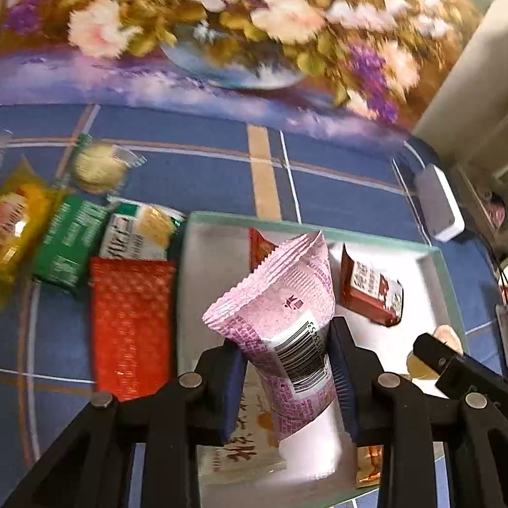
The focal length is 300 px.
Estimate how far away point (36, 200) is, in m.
0.164
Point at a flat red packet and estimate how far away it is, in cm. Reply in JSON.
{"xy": [128, 323], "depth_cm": 17.1}
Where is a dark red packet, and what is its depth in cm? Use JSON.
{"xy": [372, 292], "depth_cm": 26.1}
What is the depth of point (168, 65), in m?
0.262
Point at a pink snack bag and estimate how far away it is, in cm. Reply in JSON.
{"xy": [282, 309], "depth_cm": 10.4}
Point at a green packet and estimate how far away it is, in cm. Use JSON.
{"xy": [67, 241], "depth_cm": 17.4}
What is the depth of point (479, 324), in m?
0.354
